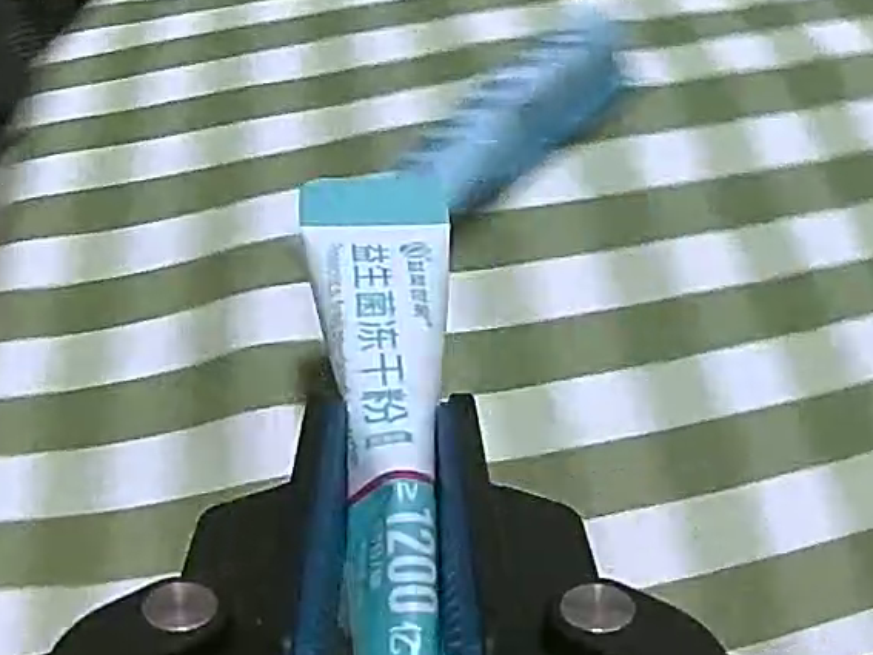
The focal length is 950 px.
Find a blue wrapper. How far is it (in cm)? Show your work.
Pixel: (525, 107)
Edge pixels: (486, 75), (547, 159)
Size in the image = sqrt((547 - 486)^2 + (159 - 75)^2) = 104 px
Actual size: about 2.2 cm
Depth = focal length * actual size / size in the image = 950 * 2.2 / 104 = 20.1 cm
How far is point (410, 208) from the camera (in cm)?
14.7
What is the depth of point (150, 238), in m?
0.201
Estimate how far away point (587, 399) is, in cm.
16.3
